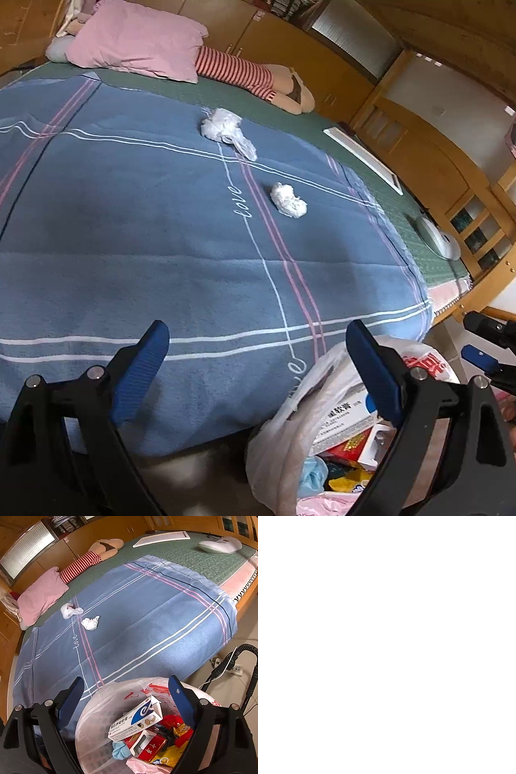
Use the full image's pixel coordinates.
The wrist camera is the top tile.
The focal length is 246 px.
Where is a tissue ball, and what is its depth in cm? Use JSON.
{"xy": [288, 200], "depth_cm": 35.6}
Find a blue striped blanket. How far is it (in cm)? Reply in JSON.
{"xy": [127, 224], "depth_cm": 22.2}
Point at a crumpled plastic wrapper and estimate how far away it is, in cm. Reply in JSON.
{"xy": [228, 132], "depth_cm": 40.3}
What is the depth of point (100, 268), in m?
0.180
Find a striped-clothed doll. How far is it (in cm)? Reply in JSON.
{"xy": [250, 76], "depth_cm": 88.7}
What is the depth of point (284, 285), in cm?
27.3
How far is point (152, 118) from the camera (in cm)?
38.6
